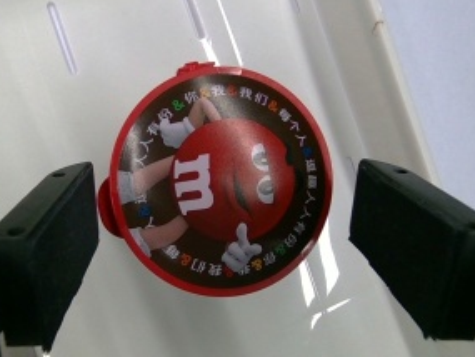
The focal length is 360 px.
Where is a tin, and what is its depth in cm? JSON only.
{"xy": [220, 196], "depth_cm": 9.9}
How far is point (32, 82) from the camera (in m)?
0.164
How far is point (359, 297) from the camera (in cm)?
19.1
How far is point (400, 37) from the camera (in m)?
0.206
